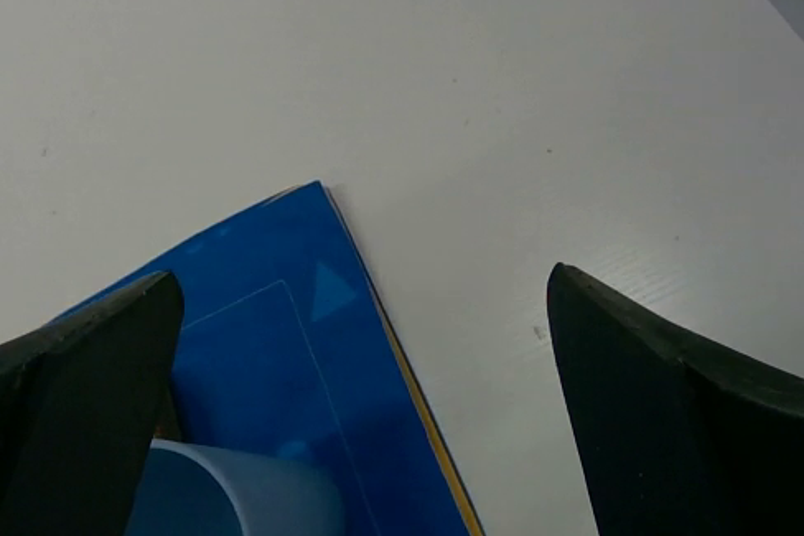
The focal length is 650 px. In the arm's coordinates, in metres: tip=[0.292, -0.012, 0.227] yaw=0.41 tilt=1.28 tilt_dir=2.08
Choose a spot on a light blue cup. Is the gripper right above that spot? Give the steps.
Light blue cup: at (223, 521)
Where the gripper would land: (499, 386)
Error right in the image ≈ -0.126 m
Error up in the image ≈ -0.061 m
Image right, in the arm's axes = (cos(yaw), sin(yaw)) = (cos(0.41), sin(0.41)) = (0.917, 0.399)
Image up, in the arm's axes = (-sin(yaw), cos(yaw)) = (-0.399, 0.917)
Move = error right * image right + error up * image up = -0.126 * (0.917, 0.399) + (-0.061) * (-0.399, 0.917) = (-0.091, -0.106) m
New position = tip + move = (0.292, -0.012) + (-0.091, -0.106) = (0.201, -0.118) m
Length of the move = sqrt((-0.091)^2 + (-0.106)^2) = 0.140 m
Lined up (within 0.02 m)? 0.140 >= 0.02, so no
